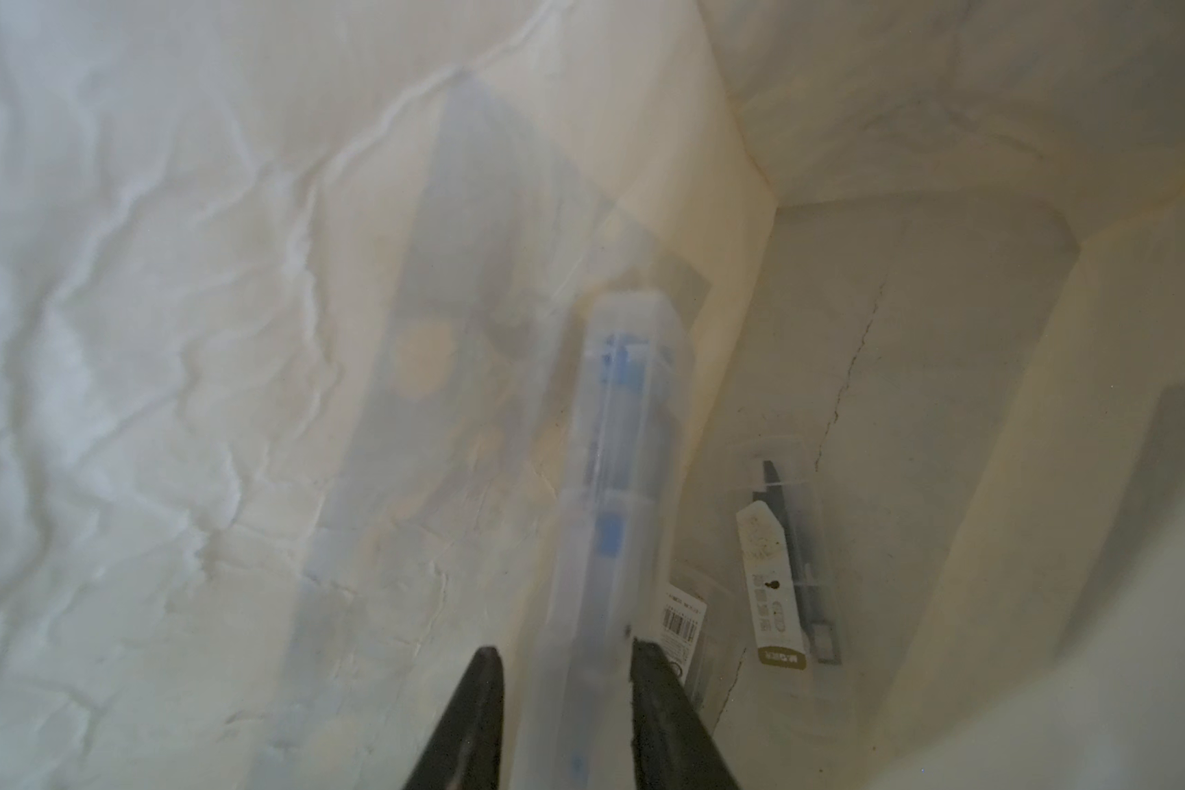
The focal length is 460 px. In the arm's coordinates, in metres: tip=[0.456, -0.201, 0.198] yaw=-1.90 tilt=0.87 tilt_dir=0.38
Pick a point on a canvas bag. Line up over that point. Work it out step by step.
Canvas bag: at (127, 357)
Spot straight below the gripper: (779, 561)
Error right in the image ≈ -0.023 m
Error up in the image ≈ 0.051 m
Image right, in the arm's axes = (cos(yaw), sin(yaw)) = (cos(-1.90), sin(-1.90)) = (-0.323, -0.946)
Image up, in the arm's axes = (-sin(yaw), cos(yaw)) = (0.946, -0.323)
Move = error right · image right + error up · image up = -0.023 · (-0.323, -0.946) + 0.051 · (0.946, -0.323) = (0.056, 0.005) m
New position = tip + move = (0.456, -0.201) + (0.056, 0.005) = (0.512, -0.196) m
Distance to move = √(0.056² + 0.005²) = 0.056 m
Lined up before moving (within 0.02 m)? 0.056 ≥ 0.02, so no
